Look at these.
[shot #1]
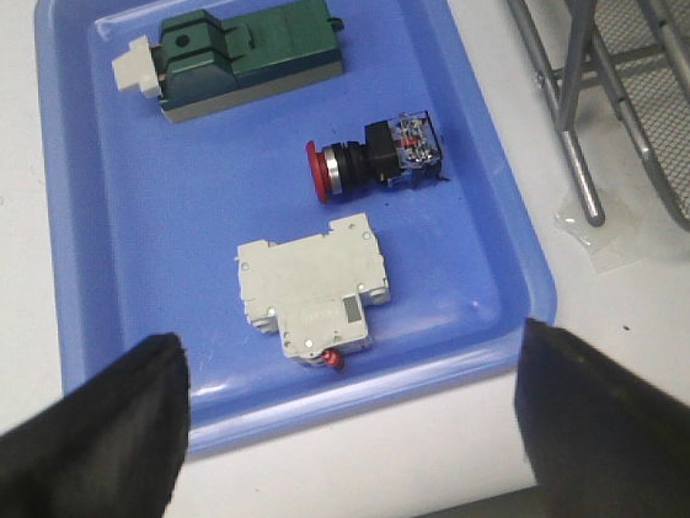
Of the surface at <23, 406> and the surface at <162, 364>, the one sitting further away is the surface at <23, 406>.
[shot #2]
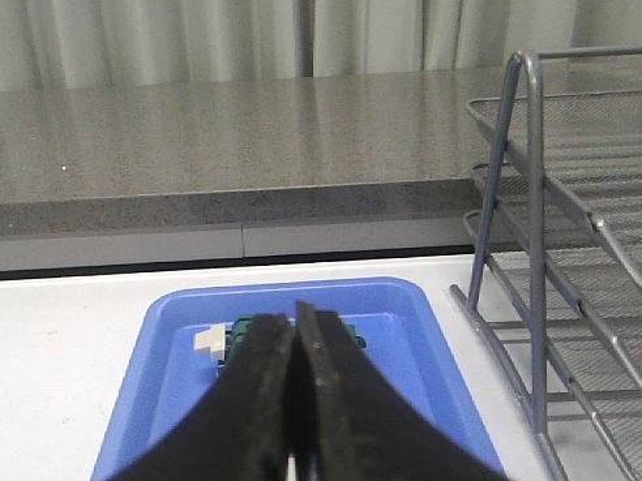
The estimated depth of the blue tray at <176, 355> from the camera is 585 mm.
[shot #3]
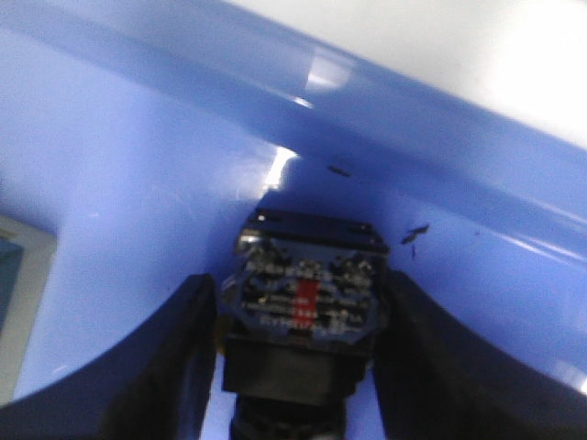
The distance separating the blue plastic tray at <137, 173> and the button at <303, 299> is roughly 64 mm.
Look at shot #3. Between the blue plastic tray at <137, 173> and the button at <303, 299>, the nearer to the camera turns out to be the button.
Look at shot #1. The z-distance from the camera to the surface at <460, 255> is 349 mm.
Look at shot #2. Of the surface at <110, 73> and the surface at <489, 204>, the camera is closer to the surface at <489, 204>.
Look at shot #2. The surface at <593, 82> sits 1098 mm from the camera.
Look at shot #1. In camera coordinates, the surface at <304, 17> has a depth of 377 mm.
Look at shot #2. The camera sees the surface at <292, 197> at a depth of 711 mm.
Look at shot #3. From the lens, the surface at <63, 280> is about 138 mm away.
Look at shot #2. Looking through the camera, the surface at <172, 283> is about 714 mm away.
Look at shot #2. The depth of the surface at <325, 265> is 742 mm.
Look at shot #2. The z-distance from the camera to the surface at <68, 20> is 1187 mm.
